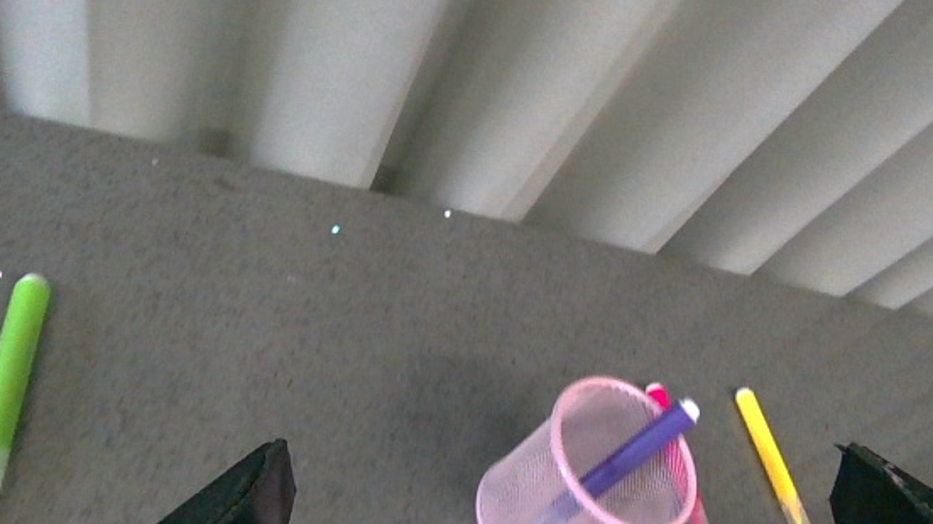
> What forward distance along the gripper's pointing direction separates the fingertips from the lime-green marker in mm? A rough figure will do.
185 millimeters or so.
> gripper has to go right for the lime-green marker?
no
